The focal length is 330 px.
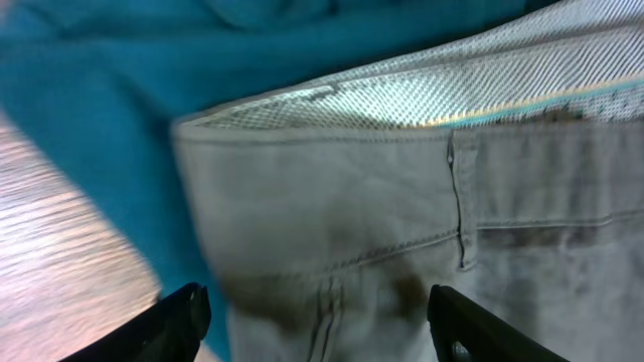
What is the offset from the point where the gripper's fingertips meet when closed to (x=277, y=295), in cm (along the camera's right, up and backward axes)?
(-1.4, -0.5, -1.8)

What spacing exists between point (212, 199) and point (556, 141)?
0.405 ft

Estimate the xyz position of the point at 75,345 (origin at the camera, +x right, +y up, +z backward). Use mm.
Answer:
(-91, -62, -122)

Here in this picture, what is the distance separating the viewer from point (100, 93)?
0.103 meters

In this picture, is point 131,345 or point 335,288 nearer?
point 131,345

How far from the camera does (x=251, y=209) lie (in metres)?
0.108

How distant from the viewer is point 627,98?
118 mm

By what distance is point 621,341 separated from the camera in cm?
12.5

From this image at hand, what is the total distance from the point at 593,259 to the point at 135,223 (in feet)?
0.546

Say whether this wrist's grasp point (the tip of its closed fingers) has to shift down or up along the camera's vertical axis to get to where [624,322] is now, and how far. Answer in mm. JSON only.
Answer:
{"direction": "down", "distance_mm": 20}

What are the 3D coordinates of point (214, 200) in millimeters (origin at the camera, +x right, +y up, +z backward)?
(-34, -7, -107)

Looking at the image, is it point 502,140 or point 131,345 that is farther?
point 502,140

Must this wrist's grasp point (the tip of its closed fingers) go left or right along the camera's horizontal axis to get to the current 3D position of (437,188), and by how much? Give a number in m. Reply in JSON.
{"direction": "right", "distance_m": 0.042}

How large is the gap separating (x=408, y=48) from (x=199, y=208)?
9.1 centimetres

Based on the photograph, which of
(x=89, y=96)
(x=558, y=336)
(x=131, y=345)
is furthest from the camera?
(x=558, y=336)

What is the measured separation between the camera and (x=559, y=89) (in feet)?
0.384

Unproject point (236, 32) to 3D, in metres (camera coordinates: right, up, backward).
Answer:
(-0.027, 0.048, -0.105)

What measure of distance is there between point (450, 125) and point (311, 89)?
0.165 ft

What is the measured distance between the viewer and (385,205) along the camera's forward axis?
0.372ft

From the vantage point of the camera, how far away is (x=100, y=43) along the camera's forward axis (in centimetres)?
10.0

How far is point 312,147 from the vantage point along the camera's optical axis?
0.356 ft

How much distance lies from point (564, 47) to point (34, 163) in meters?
0.190

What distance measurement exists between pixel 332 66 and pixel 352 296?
8.0cm

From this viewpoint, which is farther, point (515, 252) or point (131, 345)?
point (515, 252)

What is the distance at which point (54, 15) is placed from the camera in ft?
0.327

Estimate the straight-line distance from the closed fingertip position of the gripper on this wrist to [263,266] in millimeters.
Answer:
25

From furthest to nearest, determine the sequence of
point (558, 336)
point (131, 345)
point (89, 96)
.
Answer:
point (558, 336) → point (89, 96) → point (131, 345)
